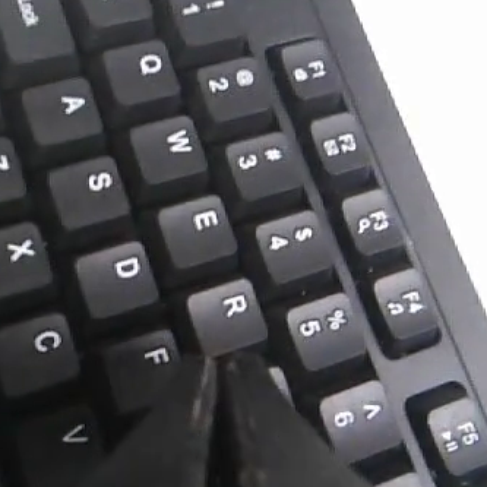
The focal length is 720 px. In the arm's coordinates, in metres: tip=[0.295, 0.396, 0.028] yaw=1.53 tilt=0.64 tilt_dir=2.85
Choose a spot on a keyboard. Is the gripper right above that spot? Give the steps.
Keyboard: at (57, 161)
Spot straight below the gripper: (194, 443)
Gap right in the picture: about -0.030 m
Gap up in the picture: about 0.057 m
Picture right, in the arm's axes = (cos(yaw), sin(yaw)) = (cos(1.53), sin(1.53)) = (0.041, 0.999)
Picture up, in the arm's axes = (-sin(yaw), cos(yaw)) = (-0.999, 0.041)
Move = gap right * picture right + gap up * picture up = -0.030 * (0.041, 0.999) + 0.057 * (-0.999, 0.041) = (-0.058, -0.028) m
Target = tip + move = (0.295, 0.396) + (-0.058, -0.028) = (0.237, 0.368) m
Distance to move = sqrt((-0.058)^2 + (-0.028)^2) = 0.064 m
Lined up (within 0.02 m)? 0.064 >= 0.02, so no
